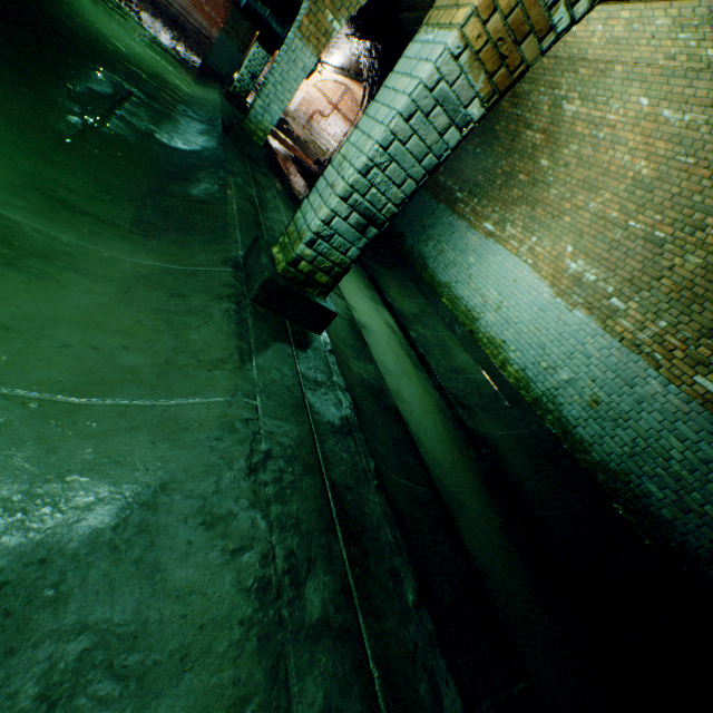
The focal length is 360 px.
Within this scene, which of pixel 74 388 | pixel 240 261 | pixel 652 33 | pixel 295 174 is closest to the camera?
pixel 74 388

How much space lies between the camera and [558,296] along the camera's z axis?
6.18 m

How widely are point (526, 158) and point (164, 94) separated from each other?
7145 mm

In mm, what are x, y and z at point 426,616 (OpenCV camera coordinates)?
(291, 1087, 1490)

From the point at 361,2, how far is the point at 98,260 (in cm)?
585

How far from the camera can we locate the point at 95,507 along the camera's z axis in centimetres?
117

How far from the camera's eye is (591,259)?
19.5 ft

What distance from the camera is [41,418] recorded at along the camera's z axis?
4.33 ft

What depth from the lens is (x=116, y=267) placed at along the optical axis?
219 cm

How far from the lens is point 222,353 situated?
1.88 meters

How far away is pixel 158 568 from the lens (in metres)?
1.10

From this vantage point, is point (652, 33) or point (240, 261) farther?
point (652, 33)

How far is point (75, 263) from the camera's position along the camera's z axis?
6.64ft

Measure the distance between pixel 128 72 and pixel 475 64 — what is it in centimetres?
761

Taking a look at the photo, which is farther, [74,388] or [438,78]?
[438,78]

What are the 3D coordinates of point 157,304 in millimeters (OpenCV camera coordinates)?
(-1154, -301, 2068)

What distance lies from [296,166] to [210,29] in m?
17.4

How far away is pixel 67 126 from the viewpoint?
3482 millimetres

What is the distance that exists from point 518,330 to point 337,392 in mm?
5263

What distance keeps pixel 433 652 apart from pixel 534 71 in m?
8.59

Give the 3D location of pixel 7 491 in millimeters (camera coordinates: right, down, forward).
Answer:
(-1084, 420, 1106)

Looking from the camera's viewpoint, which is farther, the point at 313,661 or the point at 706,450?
the point at 706,450

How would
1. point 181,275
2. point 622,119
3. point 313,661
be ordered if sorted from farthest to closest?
point 622,119
point 181,275
point 313,661
